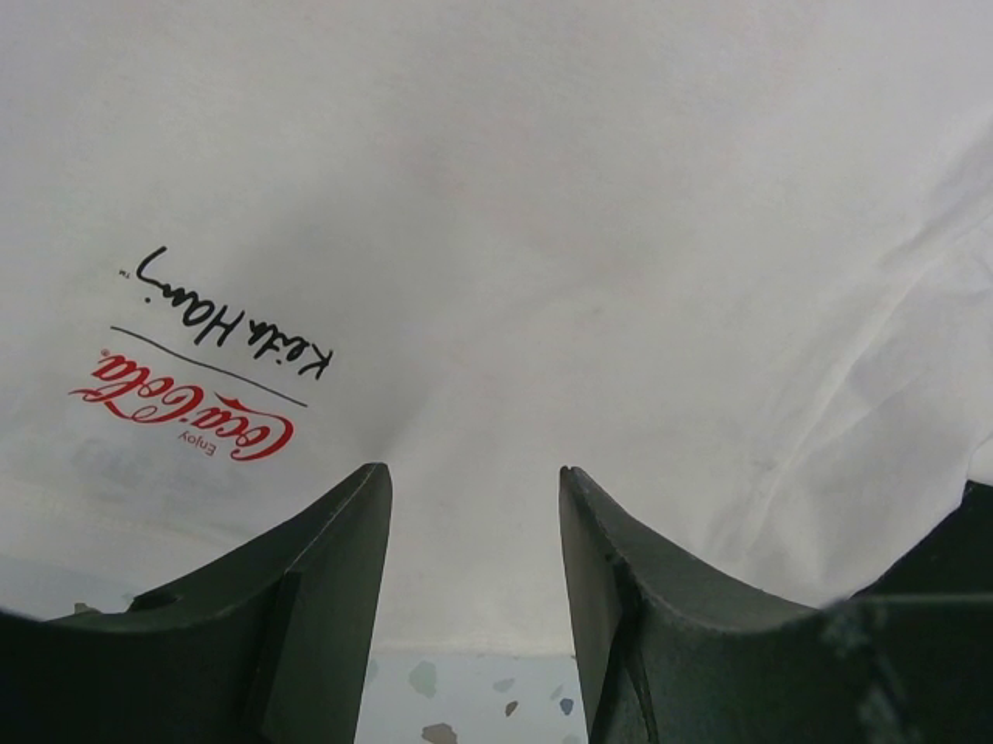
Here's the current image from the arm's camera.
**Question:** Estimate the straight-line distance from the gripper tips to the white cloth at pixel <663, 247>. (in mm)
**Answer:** approximately 116 mm

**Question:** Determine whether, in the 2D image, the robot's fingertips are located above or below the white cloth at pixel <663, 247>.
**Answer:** below

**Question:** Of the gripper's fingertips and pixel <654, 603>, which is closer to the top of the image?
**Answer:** the gripper's fingertips

